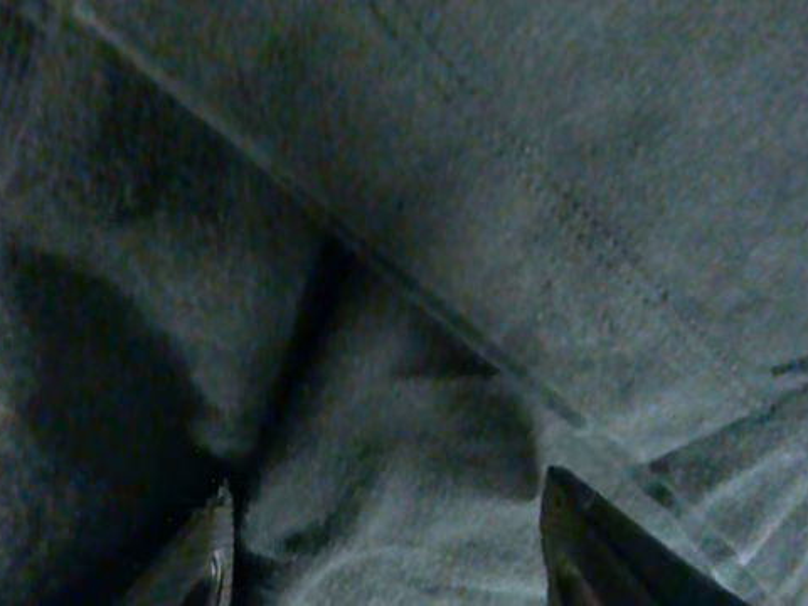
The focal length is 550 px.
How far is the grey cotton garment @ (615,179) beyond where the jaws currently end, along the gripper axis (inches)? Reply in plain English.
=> The axial distance from the jaws to the grey cotton garment @ (615,179) is 0.5 in.
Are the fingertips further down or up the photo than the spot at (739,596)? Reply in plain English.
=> In the photo, the fingertips appear further up.
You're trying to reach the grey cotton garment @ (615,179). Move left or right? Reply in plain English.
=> Compared with the jaws, the grey cotton garment @ (615,179) is off to the right.
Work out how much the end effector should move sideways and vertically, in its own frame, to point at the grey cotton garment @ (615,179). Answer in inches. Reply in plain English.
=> The in-plane displacement from the gripper axis to the grey cotton garment @ (615,179) amounts to 1.4 in to the right and 2.1 in up.
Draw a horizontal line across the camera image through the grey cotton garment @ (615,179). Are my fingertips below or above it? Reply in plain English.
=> In the camera image, the fingertips are below the grey cotton garment @ (615,179).
